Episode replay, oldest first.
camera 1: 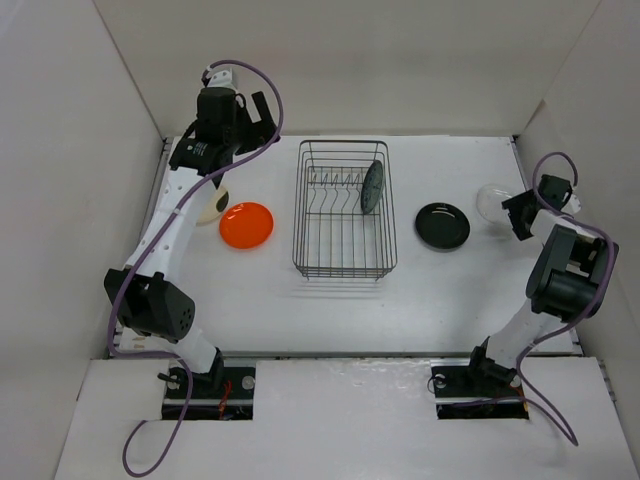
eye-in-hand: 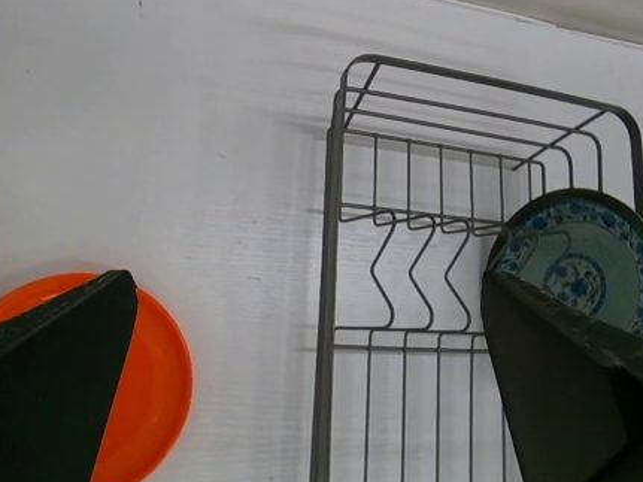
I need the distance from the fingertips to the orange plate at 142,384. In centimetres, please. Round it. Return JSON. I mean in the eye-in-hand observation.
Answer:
{"answer_cm": 30}
